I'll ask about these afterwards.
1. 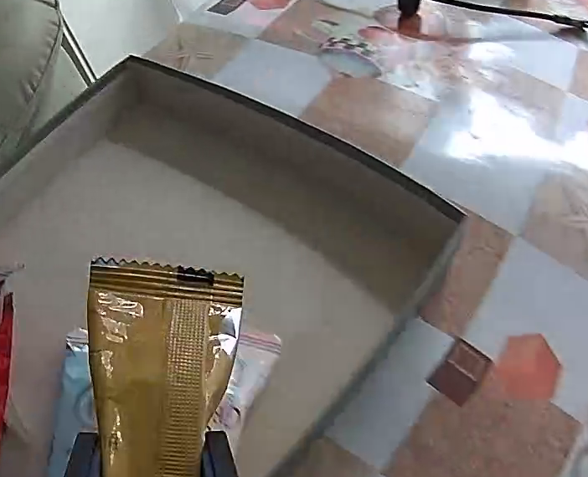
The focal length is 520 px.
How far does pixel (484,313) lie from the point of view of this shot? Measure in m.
about 0.216 m

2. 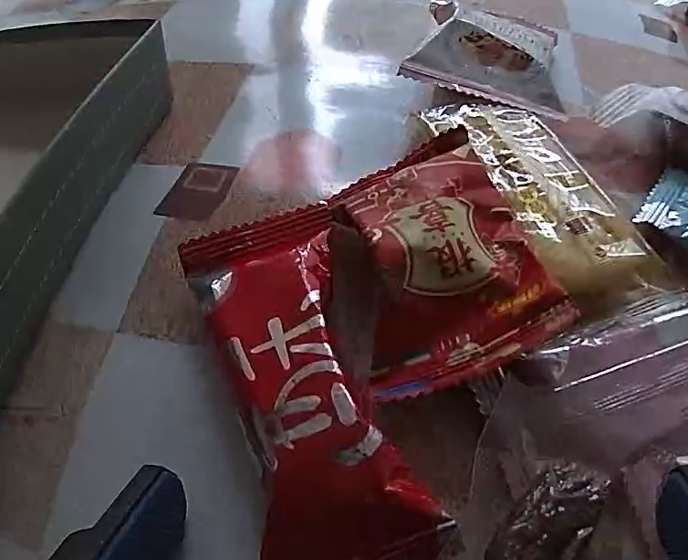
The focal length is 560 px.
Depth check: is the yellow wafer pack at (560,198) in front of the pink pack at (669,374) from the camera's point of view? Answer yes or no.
no

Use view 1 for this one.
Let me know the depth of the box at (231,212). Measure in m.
about 0.251 m

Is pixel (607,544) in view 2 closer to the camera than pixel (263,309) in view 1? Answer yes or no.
yes

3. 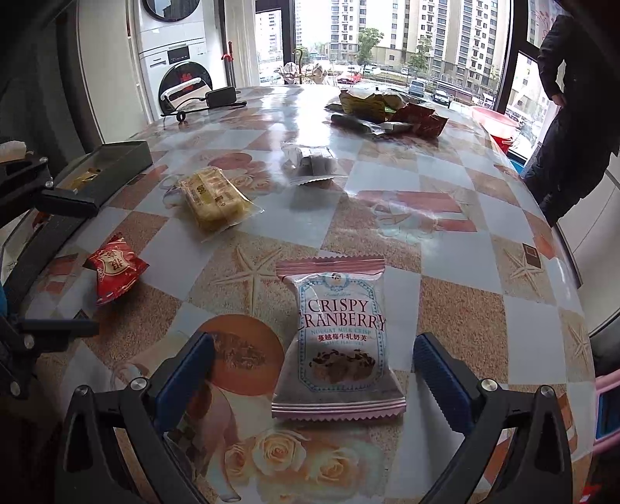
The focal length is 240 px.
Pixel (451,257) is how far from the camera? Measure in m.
about 0.147 m

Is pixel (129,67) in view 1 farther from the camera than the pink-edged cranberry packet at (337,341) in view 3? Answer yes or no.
yes

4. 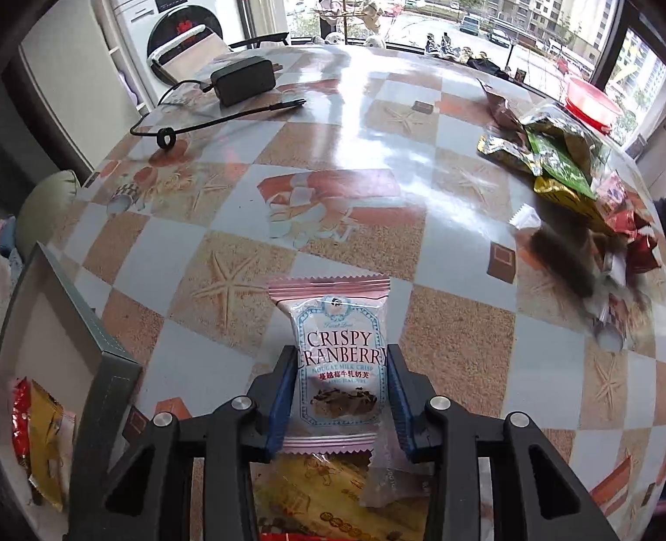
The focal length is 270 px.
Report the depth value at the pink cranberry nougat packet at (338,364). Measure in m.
about 0.103 m

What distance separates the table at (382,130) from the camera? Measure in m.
about 0.200 m

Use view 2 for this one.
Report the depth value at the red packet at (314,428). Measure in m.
about 0.105 m

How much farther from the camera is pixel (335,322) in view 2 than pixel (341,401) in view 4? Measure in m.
0.025 m

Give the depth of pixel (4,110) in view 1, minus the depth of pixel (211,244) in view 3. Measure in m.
0.377 m

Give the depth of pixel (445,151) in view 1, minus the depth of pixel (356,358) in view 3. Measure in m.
0.175 m

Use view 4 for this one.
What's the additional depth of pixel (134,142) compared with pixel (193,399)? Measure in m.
about 0.125 m

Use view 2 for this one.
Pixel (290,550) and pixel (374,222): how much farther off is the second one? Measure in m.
about 0.034 m

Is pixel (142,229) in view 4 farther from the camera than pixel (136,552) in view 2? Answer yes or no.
yes

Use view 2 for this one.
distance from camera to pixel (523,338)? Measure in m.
about 0.115 m

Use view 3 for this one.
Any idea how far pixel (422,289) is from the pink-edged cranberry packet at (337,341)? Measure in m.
about 0.070 m

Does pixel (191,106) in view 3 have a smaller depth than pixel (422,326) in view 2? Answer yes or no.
no

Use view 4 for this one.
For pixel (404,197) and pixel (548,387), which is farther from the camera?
pixel (404,197)

